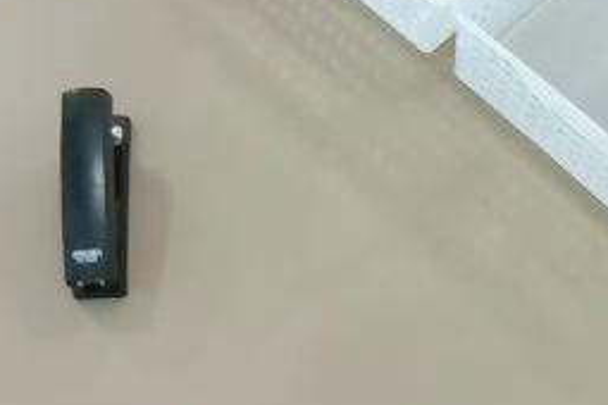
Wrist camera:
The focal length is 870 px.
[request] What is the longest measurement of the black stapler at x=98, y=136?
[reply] A ruler laid along the black stapler at x=98, y=136 would read about 11.9 cm.
